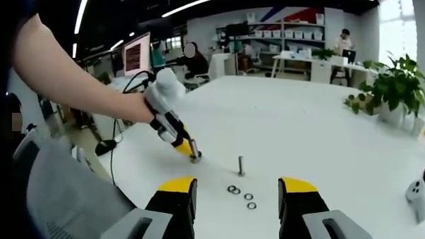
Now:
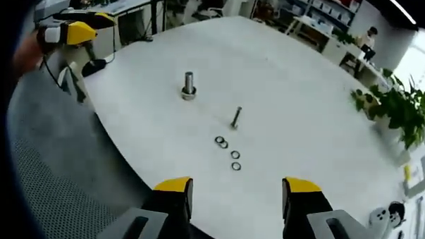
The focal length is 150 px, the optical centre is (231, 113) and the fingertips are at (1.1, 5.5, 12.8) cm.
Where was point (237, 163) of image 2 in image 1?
[252, 202]
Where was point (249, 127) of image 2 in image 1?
[256, 170]
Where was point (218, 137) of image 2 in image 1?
[230, 187]
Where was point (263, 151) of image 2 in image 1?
[274, 186]
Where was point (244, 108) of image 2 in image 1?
[247, 156]
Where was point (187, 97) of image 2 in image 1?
[195, 160]
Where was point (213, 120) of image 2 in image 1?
[222, 173]
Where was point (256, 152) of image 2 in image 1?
[267, 189]
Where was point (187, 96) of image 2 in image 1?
[195, 159]
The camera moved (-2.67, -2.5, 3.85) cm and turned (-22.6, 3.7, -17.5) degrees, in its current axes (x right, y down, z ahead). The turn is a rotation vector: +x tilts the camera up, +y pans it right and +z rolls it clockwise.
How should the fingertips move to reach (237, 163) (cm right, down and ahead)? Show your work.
Match in image 1: (252, 202)
Lens distortion: too large to triangulate
Depth by eye ~ 27.2 cm
Right of the camera ~ 1.2 cm
Down from the camera ~ 9.3 cm
Offset = (right, down, depth) - fingertips = (1.2, 9.3, 27.2) - (1.1, 5.5, 12.8) = (0.1, 3.8, 14.4) cm
If I closed now, would that point be between the fingertips? no
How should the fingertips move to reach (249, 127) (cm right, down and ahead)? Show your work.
Match in image 1: (256, 170)
Lens distortion: too large to triangulate
Depth by eye ~ 33.3 cm
Right of the camera = (x - centre x) * depth / focal length = (249 - 231) * 33.3 / 150 = 4.0 cm
Down from the camera = (y - centre y) * depth / focal length = (127 - 113) * 33.3 / 150 = 3.1 cm
Offset = (right, down, depth) - fingertips = (4.0, 3.1, 33.3) - (1.1, 5.5, 12.8) = (2.9, -2.4, 20.5) cm
If I closed now, would that point be between the fingertips? no
